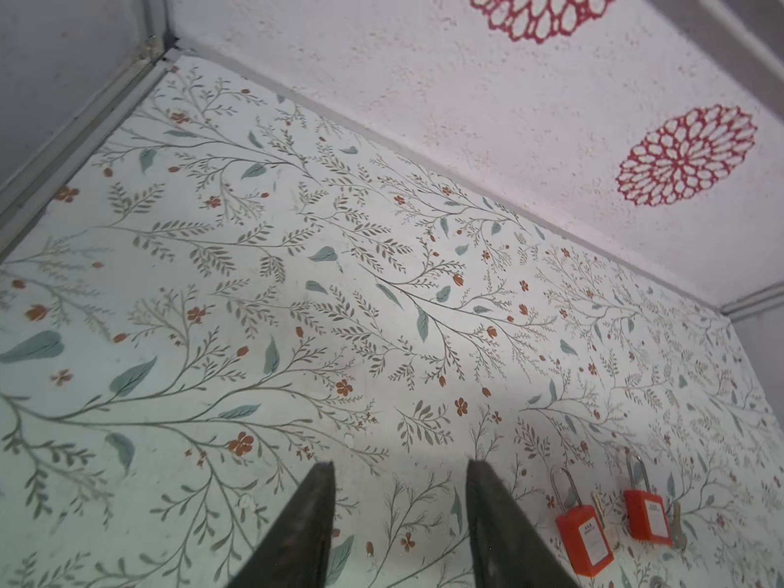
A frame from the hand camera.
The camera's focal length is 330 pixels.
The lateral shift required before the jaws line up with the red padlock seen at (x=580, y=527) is 18 cm to the right.
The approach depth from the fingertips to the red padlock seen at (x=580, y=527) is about 13 cm.
